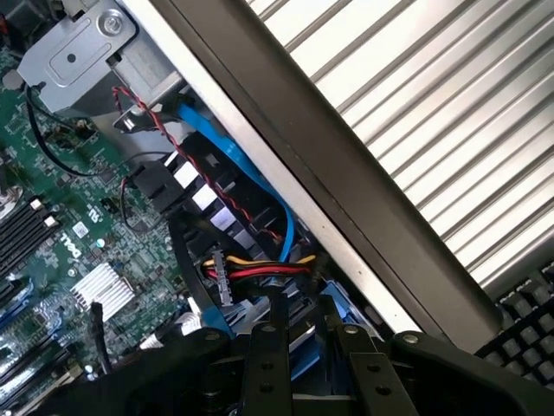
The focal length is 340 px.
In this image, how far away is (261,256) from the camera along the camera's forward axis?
0.24 meters

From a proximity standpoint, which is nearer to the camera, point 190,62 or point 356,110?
point 190,62

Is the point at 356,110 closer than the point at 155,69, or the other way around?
the point at 155,69

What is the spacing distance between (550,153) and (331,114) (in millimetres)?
298

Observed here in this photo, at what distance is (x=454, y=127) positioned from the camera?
337mm

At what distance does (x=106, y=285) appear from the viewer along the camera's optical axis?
0.32 meters

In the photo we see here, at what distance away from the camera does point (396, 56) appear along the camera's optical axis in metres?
0.33

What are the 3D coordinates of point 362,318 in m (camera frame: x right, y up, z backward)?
(0.046, -0.057, -0.182)

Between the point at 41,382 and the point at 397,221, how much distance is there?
369 mm

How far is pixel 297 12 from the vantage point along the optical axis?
0.33 m

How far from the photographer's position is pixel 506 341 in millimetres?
305

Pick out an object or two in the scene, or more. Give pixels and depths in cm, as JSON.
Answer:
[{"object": "keyboard", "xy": [528, 312], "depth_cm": 30.4}]

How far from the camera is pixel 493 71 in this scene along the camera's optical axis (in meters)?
0.33

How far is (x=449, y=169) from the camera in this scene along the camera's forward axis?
0.34m

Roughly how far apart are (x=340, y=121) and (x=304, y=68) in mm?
196

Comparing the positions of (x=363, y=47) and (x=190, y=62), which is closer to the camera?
(x=190, y=62)

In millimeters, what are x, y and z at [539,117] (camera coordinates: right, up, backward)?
(259, 93, -332)

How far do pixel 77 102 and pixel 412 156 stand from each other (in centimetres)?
29.5
